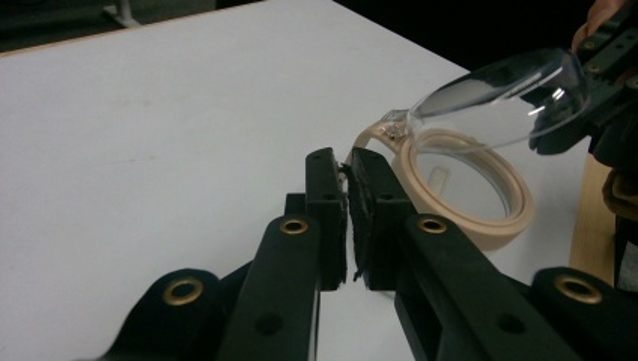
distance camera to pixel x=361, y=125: 35.7 cm.
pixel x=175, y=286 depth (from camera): 6.1 cm.
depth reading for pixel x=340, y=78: 41.5 cm.
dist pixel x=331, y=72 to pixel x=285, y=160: 18.1 cm.
